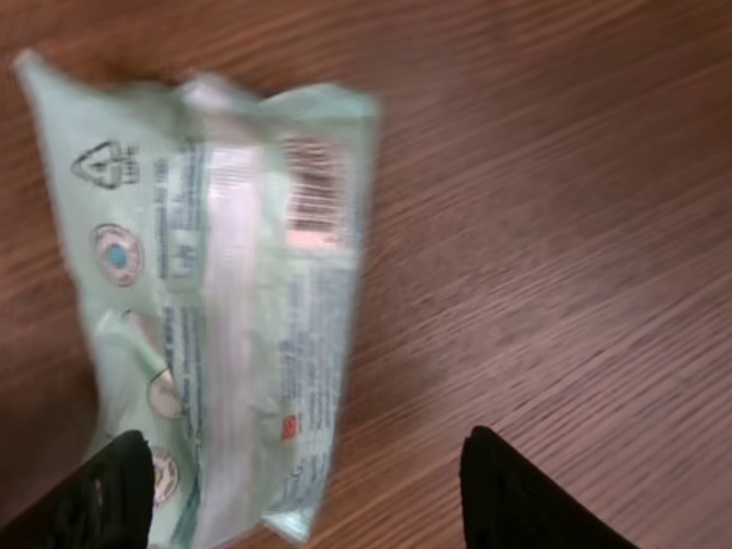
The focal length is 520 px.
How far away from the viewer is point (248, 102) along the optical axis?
0.13 metres

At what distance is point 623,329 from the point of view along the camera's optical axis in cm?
21.8

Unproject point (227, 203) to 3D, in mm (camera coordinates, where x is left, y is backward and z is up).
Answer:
(29, -105, 15)

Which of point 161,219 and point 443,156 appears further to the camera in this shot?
point 443,156

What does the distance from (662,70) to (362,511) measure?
0.632ft

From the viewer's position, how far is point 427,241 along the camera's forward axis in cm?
17.1

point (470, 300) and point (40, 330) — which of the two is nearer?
point (40, 330)

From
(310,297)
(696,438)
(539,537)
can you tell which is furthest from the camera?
(696,438)

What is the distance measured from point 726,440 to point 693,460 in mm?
23

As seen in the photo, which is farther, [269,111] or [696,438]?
[696,438]

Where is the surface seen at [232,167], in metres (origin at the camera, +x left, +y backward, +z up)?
(0.027, -0.103, 0.022)

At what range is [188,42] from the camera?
0.13 metres

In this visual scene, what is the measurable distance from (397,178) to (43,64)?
10.0cm

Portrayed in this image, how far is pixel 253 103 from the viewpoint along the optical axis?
13.2cm

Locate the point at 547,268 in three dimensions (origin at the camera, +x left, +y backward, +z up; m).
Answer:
(-0.065, -0.194, 0.002)

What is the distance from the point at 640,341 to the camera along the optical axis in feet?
0.73

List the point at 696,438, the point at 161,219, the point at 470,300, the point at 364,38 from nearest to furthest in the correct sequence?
the point at 161,219 < the point at 364,38 < the point at 470,300 < the point at 696,438

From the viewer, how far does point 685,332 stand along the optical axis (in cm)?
23.5

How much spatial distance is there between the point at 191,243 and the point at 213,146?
0.066ft

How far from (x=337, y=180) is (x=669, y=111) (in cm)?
15.2

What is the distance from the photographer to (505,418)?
0.659ft

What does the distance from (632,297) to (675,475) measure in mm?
100

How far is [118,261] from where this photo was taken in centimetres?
10.3
